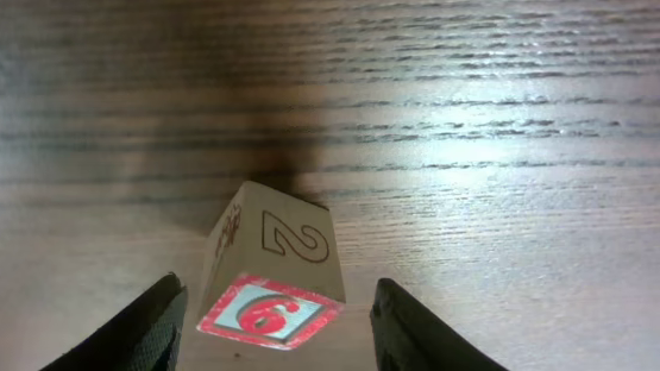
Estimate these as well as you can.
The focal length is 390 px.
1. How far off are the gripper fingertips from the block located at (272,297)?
That's about 0.2 in.
